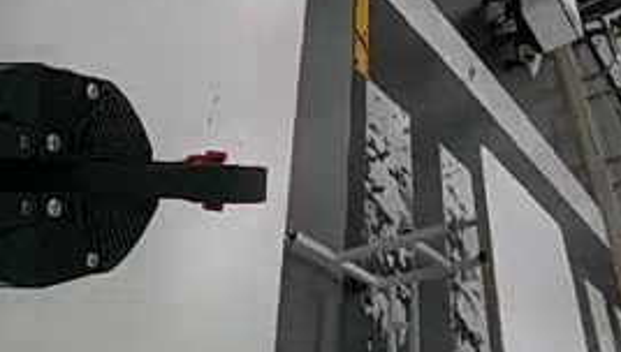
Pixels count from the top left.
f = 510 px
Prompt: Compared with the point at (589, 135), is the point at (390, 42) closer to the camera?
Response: yes

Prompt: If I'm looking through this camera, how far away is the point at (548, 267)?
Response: ~4.7 feet

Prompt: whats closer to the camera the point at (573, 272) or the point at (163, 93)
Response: the point at (163, 93)

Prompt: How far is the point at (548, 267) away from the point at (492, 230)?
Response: ~1.2 feet

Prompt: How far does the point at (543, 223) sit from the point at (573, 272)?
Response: ~10.5 feet

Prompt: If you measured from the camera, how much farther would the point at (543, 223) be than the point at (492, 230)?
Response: ~1.1 feet

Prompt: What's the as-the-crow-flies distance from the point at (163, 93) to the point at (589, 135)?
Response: ~22.0 feet

